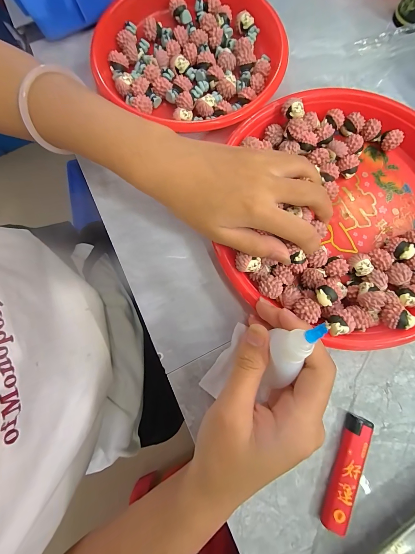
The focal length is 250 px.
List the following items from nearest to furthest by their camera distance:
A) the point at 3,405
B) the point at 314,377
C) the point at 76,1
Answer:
1. the point at 314,377
2. the point at 3,405
3. the point at 76,1

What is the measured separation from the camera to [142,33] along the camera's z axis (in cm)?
25.3

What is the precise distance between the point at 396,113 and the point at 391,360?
229 mm

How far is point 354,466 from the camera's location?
7.81 inches

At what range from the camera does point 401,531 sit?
0.186 meters

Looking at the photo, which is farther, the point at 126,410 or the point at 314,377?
the point at 126,410

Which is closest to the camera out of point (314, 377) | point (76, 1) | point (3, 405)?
point (314, 377)

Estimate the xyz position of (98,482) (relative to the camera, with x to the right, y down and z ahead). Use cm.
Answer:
(-14.5, 27.6, 39.3)

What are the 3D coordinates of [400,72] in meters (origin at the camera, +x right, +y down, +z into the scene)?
(0.223, -0.236, 0.242)

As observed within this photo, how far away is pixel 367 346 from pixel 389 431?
78mm

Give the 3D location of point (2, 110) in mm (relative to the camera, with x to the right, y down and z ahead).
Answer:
(-178, -150, 218)

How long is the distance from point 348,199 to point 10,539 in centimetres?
36.3

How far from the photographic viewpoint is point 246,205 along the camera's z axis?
6.40 inches

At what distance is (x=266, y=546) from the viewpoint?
209 millimetres

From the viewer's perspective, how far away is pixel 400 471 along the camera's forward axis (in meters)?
0.205

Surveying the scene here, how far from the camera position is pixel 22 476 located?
20.5 cm

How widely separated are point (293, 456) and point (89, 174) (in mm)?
286

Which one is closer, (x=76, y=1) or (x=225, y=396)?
(x=225, y=396)

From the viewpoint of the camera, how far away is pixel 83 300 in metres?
0.316

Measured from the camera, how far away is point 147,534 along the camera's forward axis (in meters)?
0.197

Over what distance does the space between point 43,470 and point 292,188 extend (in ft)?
0.931

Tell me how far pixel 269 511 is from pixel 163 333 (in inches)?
6.18

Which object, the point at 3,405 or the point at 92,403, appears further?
the point at 92,403
